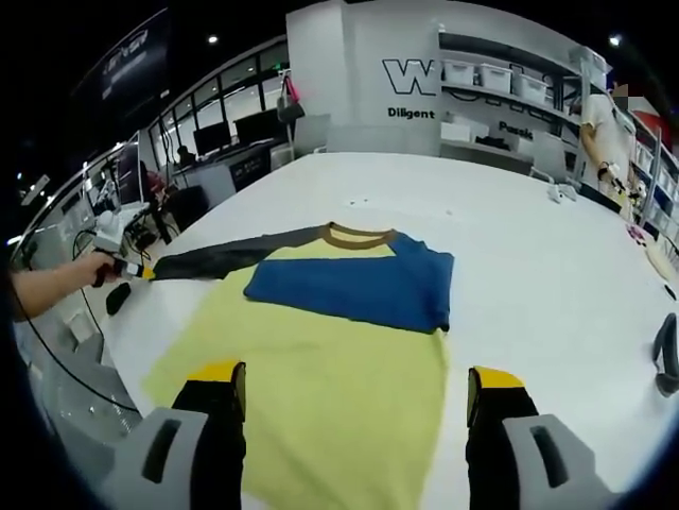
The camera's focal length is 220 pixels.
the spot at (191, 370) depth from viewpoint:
0.214 meters.
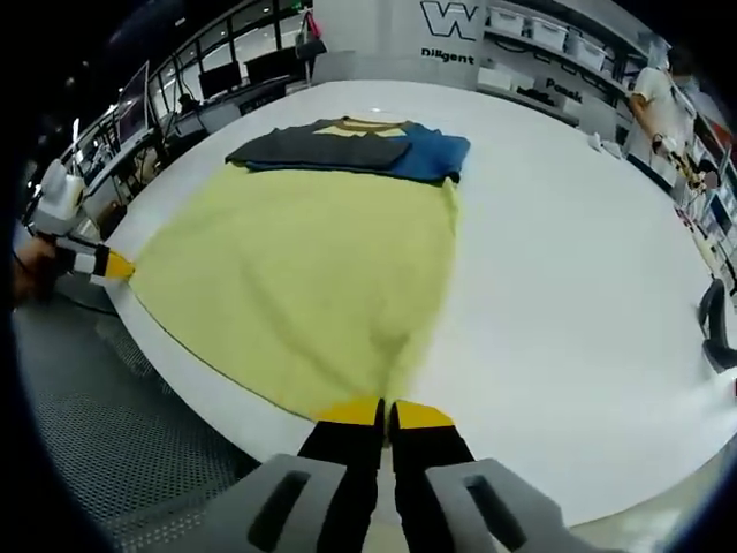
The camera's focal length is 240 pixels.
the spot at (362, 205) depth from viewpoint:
0.217 meters.
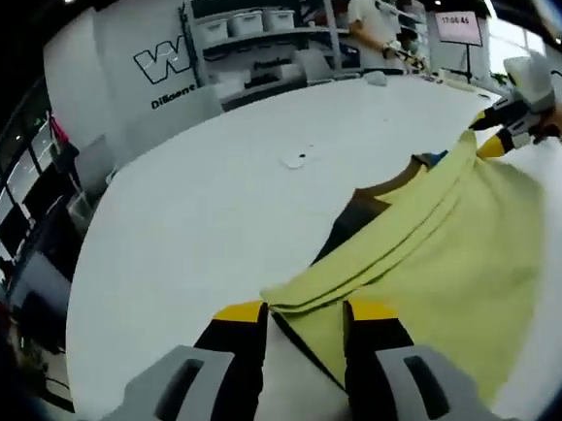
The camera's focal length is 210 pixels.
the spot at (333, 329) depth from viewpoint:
0.111 meters.
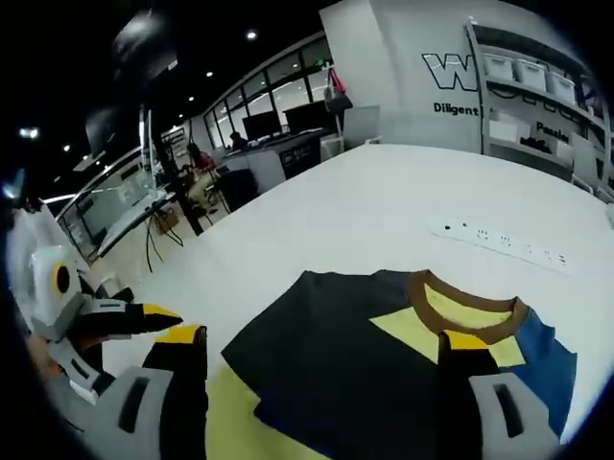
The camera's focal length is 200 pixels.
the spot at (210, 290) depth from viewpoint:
0.269 meters.
